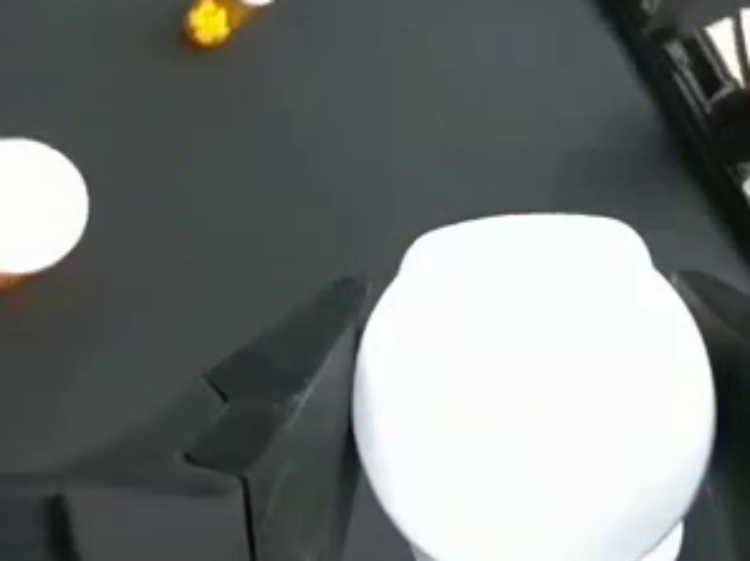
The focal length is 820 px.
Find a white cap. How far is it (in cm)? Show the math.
Pixel: (11, 193)
Edge pixels: (11, 140), (11, 274)
Apparent size = 274 - 140 = 134 px
True size ≈ 4.6 cm
Depth = focal length * true size / apparent size = 820 * 4.6 / 134 = 28.1 cm
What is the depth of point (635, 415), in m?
0.09
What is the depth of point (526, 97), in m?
0.53
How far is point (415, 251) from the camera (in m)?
0.10
